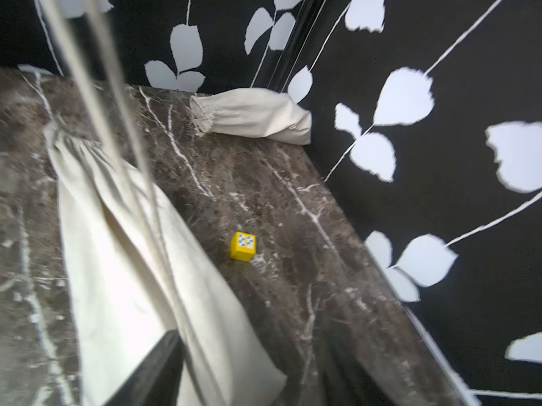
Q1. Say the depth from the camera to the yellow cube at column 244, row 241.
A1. 0.328 m

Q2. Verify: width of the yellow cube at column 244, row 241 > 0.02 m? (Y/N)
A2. Y

